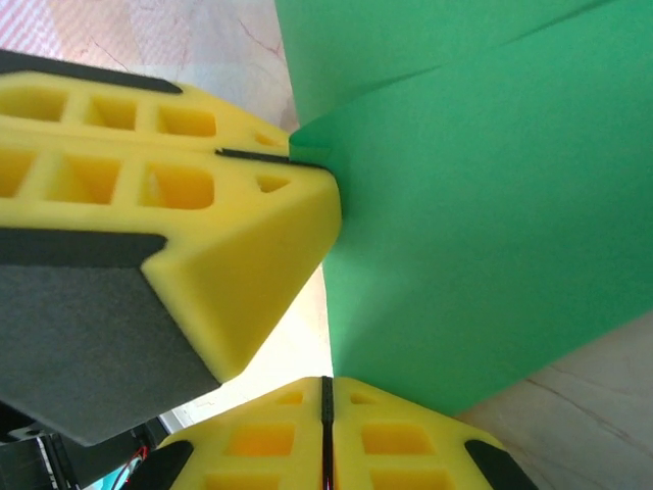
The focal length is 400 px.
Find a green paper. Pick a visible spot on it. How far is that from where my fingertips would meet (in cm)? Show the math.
Where the fingertips would meet: pixel (328, 397), depth ≈ 9.3 cm
Green paper: pixel (493, 249), depth ≈ 6.0 cm
Ahead = object depth - fingertip depth = 6.0 - 9.3 = -3.3 cm
Right of the fingertips ≈ 2.4 cm
Down from the fingertips ≈ -3.5 cm
Straight-line distance = sqrt(ahead^2 + right^2 + down^2) = sqrt((-3.3)^2 + 2.4^2 + (-3.5)^2) = 5.4 cm
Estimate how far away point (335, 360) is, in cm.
9.7
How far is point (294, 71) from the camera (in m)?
0.08
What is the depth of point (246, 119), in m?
0.08
